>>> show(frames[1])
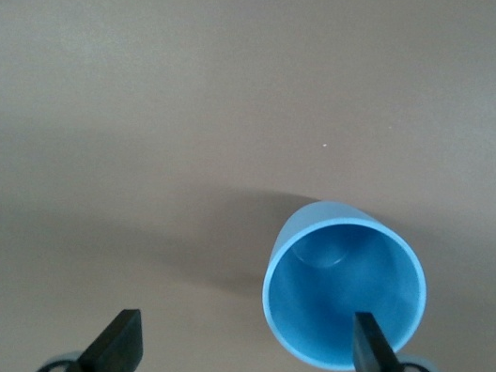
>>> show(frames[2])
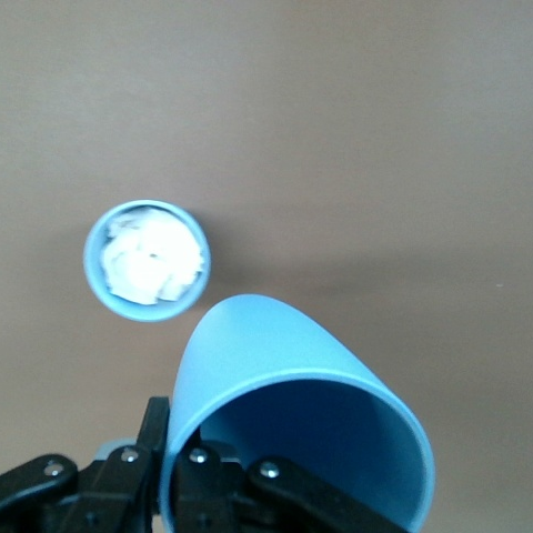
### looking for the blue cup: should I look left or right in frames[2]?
left

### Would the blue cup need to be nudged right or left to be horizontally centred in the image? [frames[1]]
left

